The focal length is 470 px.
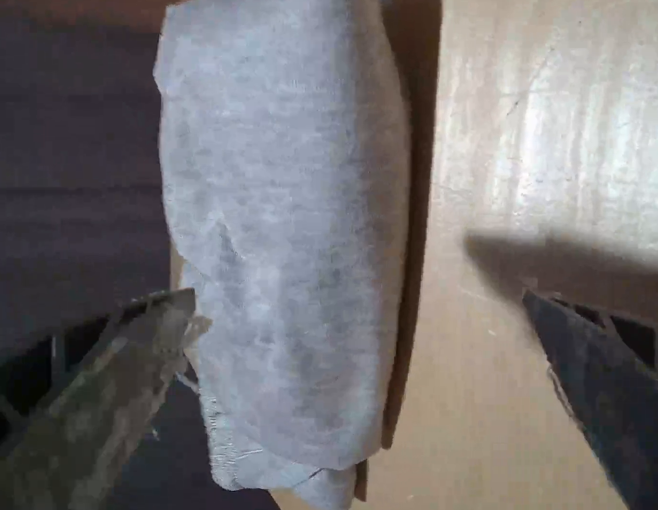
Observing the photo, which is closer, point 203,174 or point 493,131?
point 493,131

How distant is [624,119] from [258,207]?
0.453 feet

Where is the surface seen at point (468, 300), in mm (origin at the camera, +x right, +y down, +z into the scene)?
(56, 20, 189)

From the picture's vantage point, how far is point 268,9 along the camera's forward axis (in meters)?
0.164

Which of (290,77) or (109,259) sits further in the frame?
(109,259)

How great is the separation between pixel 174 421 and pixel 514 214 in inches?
46.74

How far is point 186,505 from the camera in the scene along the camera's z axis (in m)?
1.268

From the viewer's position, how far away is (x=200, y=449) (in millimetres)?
1242

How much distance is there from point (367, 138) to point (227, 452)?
20.4 cm

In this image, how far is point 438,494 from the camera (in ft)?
0.718

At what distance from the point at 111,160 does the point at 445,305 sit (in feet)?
3.079

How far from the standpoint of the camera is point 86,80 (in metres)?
0.889

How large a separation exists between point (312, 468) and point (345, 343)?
0.083m

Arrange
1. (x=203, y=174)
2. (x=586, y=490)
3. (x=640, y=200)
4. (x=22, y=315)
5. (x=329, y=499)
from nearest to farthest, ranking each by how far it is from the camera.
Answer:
(x=640, y=200) < (x=586, y=490) < (x=203, y=174) < (x=329, y=499) < (x=22, y=315)

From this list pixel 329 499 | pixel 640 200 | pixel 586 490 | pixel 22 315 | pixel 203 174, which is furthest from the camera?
pixel 22 315

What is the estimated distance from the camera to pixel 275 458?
250 millimetres

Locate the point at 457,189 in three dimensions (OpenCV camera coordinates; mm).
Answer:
(52, -25, 185)

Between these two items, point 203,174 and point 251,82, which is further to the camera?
point 203,174

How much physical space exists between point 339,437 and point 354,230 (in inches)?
3.97

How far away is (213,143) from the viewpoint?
0.201 m

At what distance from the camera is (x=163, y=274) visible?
1091mm

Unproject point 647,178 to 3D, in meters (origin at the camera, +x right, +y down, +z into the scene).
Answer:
(0.092, -0.020, 0.122)

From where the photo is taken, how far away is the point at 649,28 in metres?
0.112
